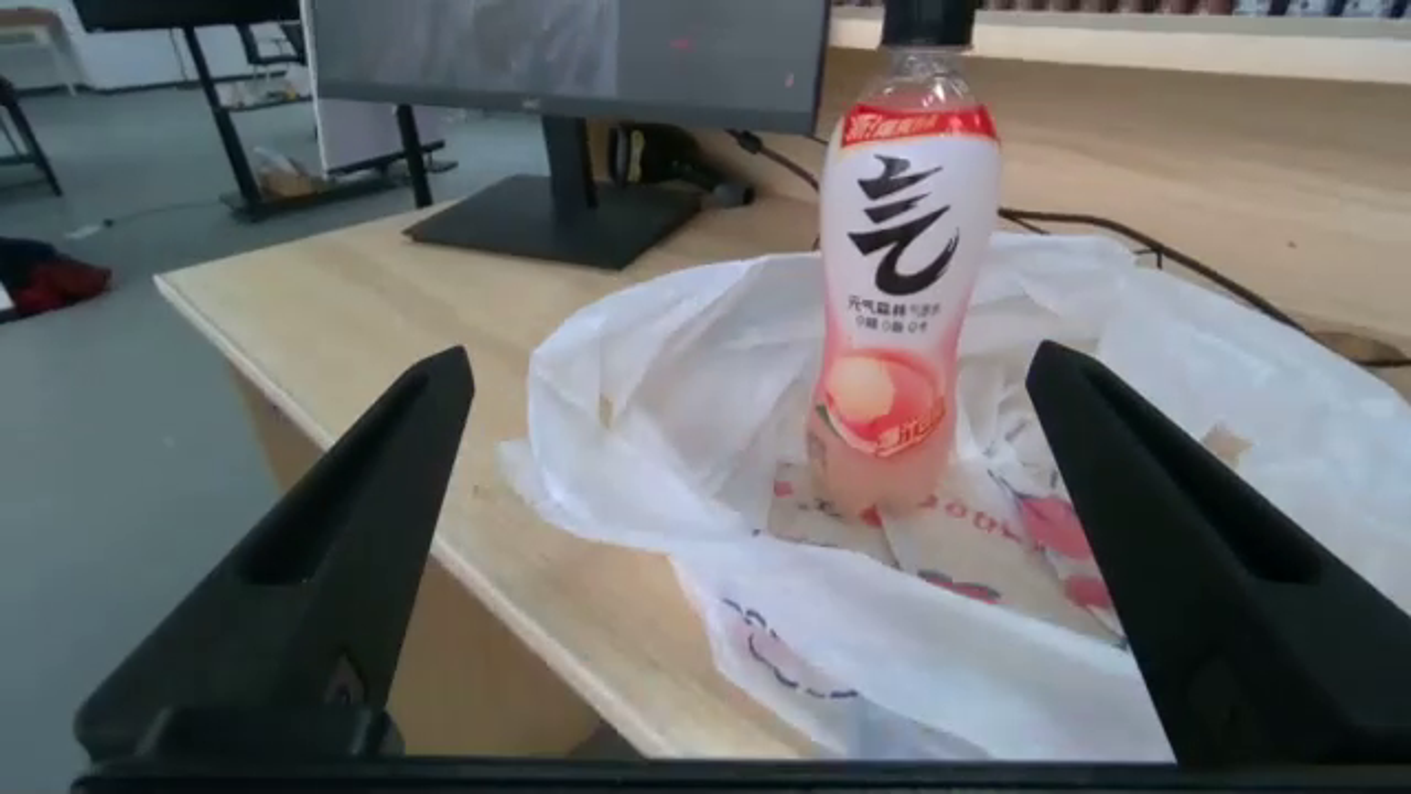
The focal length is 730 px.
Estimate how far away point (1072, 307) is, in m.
0.343
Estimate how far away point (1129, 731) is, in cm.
20.1
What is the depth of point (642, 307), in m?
0.336
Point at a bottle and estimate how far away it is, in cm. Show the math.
Position in the image: (909, 201)
Edges: (824, 253), (982, 262)
Span in pixels = sqrt((982 - 824)^2 + (262 - 253)^2) = 158 px
Physical span ≈ 5.8 cm
Distance = focal length * physical span / span in pixels = 730 * 5.8 / 158 = 26.8 cm
